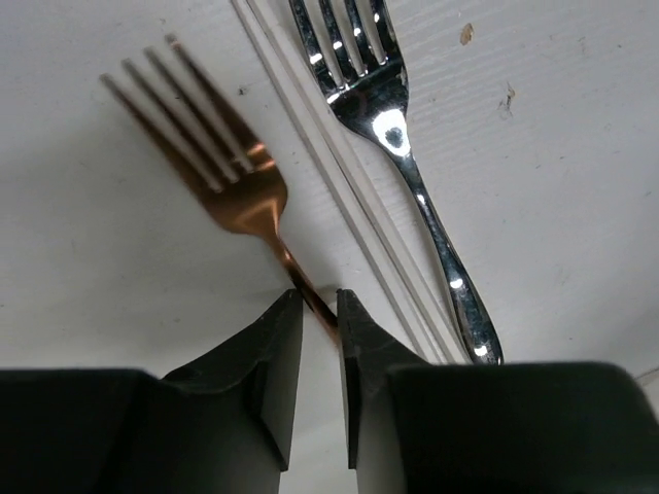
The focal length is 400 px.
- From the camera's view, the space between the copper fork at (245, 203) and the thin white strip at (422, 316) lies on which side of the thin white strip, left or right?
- Left
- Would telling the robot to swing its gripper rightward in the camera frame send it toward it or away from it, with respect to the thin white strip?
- Toward it
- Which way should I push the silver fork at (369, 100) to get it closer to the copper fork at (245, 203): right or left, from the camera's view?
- Left
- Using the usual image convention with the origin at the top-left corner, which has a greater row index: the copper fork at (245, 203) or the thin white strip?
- The thin white strip
